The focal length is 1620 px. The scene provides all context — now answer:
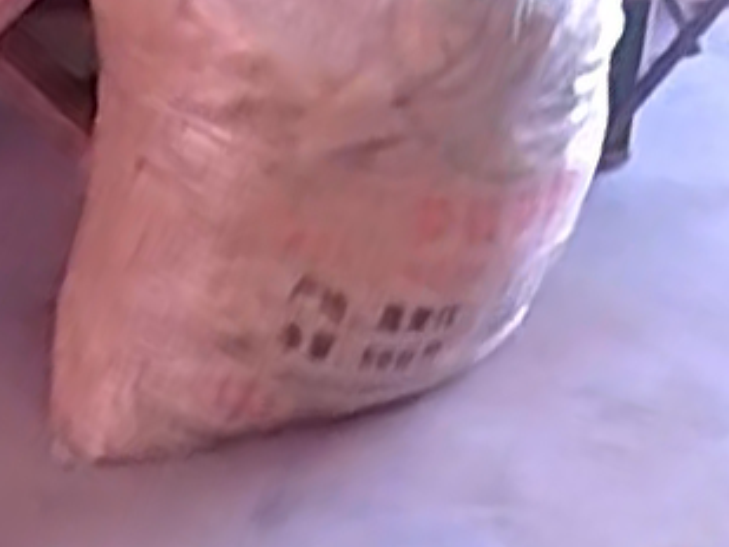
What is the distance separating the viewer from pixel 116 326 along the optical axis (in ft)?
3.926

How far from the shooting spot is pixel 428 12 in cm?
109.1

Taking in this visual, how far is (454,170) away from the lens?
1144mm

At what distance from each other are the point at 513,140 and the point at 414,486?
0.878ft

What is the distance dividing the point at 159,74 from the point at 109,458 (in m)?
0.285

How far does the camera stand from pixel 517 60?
113.6 centimetres

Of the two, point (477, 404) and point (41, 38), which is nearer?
point (477, 404)

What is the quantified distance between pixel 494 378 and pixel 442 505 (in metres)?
0.169

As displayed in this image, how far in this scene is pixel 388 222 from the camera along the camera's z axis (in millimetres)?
1160

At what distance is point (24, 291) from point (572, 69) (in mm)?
526

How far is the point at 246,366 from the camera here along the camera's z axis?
3.890 ft

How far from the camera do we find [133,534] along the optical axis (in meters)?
1.124

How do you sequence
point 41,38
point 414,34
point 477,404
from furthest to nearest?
point 41,38, point 477,404, point 414,34

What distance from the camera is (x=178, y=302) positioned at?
1.156 meters

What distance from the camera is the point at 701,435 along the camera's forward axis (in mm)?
1322

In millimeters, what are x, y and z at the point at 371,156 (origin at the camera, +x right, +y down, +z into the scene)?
(5, -81, 1127)

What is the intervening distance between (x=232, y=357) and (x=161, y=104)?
200 millimetres

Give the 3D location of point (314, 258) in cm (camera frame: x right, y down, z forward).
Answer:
(-3.6, -1.1, 116.4)

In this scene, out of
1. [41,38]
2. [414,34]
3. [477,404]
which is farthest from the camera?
[41,38]

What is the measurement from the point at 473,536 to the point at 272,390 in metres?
0.182

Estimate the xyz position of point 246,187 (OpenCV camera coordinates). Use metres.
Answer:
(-0.083, -0.060, 1.131)

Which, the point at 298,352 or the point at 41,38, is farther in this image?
the point at 41,38
